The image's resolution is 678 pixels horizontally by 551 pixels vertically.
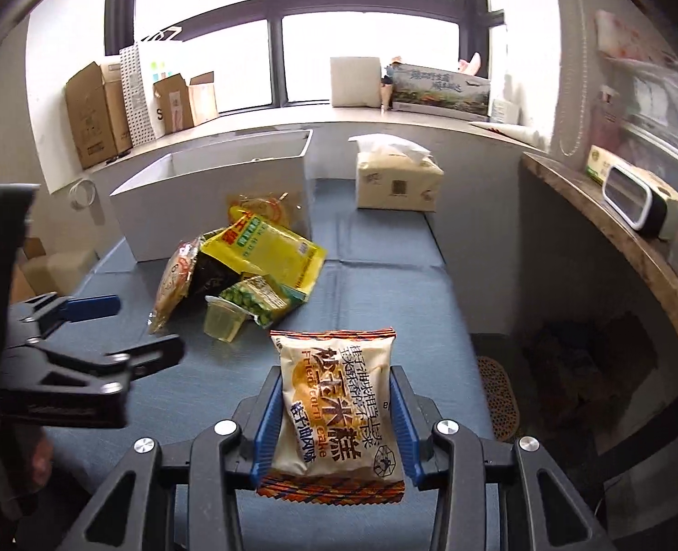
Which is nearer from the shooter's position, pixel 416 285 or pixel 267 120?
pixel 416 285

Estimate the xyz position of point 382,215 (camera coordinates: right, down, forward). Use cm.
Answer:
(6.9, -9.6, 43.7)

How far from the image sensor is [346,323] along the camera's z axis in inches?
10.27

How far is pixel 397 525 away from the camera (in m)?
0.122

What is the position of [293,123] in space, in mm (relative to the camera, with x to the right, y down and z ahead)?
(-89, -307, 500)

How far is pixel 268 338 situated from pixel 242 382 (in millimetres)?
50

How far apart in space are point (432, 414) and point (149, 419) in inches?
9.00

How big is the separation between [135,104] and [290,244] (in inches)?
35.34

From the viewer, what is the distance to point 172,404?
0.190 meters

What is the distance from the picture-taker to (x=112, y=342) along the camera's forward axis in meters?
0.240

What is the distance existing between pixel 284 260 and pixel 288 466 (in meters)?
0.235

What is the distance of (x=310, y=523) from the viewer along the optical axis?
4.94 inches

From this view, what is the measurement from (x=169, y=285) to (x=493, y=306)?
0.822 m

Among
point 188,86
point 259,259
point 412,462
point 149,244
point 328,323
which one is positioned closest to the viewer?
point 412,462

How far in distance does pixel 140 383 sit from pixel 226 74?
3.820ft

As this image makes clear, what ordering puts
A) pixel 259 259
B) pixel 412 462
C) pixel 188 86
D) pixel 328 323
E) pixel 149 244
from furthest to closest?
pixel 188 86
pixel 149 244
pixel 259 259
pixel 328 323
pixel 412 462

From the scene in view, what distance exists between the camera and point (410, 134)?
0.498m

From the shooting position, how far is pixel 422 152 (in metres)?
0.393

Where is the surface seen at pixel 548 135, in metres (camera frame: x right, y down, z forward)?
(0.479, -0.339, 0.454)

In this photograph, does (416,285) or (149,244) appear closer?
(416,285)

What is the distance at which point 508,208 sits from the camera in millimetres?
567

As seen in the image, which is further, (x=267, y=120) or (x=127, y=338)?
(x=267, y=120)

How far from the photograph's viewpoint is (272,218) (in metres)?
0.319
